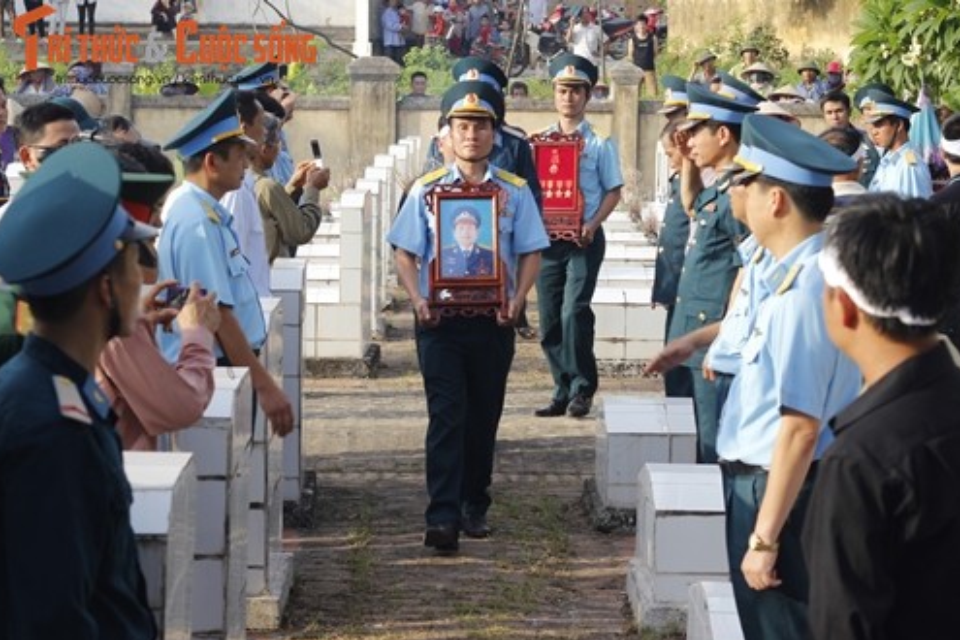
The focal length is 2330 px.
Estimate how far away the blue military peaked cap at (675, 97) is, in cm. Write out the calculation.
Opposite edges: (673, 75), (671, 120)
Actual size: about 25.2 cm
Apparent size = sqrt((673 - 671)^2 + (120 - 75)^2) = 45 px
Depth = focal length * actual size / apparent size = 2330 * 25.2 / 45 = 1304.8 cm
